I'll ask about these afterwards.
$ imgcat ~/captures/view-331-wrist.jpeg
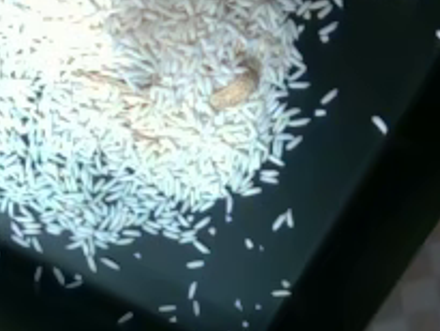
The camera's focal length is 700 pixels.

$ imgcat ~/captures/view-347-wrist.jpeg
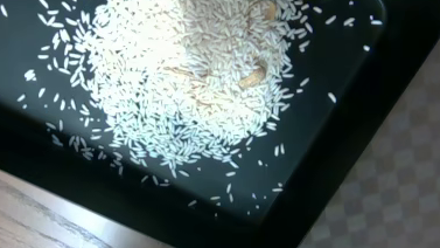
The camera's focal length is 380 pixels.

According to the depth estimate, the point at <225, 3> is 21.9 centimetres from the camera.
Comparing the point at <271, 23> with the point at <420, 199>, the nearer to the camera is the point at <271, 23>.
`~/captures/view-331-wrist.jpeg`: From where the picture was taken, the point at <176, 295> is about 24.8 centimetres away.
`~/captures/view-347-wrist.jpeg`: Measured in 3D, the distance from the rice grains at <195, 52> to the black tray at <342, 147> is 10.3 centimetres.
